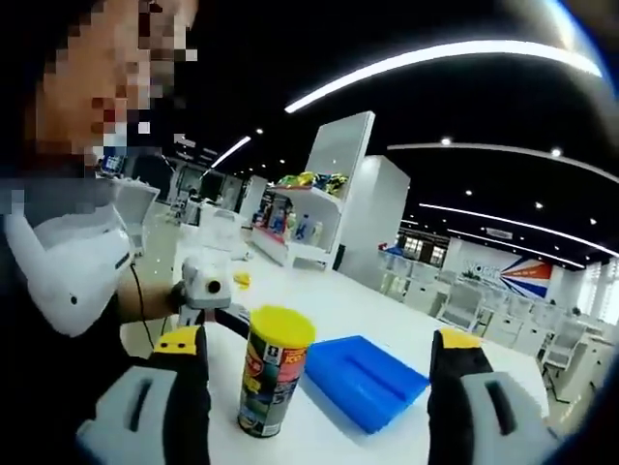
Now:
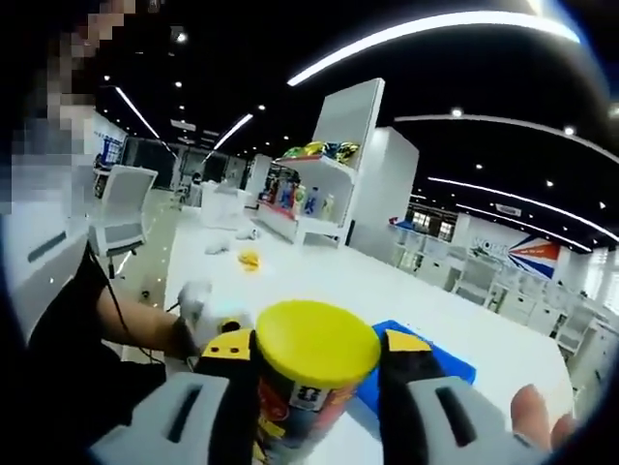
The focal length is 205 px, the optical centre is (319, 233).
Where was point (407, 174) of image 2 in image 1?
[398, 201]
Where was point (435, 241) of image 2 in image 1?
[422, 266]
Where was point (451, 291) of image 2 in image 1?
[436, 314]
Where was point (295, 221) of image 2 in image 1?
[285, 246]
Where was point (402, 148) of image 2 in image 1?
[393, 176]
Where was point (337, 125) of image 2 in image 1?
[328, 156]
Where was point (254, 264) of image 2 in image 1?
[246, 284]
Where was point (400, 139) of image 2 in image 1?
[392, 167]
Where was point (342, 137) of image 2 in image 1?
[333, 168]
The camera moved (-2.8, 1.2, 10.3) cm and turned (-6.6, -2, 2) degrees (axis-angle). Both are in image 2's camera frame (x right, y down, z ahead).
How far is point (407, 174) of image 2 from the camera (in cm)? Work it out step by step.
Same point in image 1: (398, 201)
Lens distortion: too large to triangulate
Depth ≈ 337.2 cm
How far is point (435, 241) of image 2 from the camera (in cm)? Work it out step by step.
Same point in image 1: (422, 266)
Lens distortion: too large to triangulate
Depth ≈ 232.8 cm
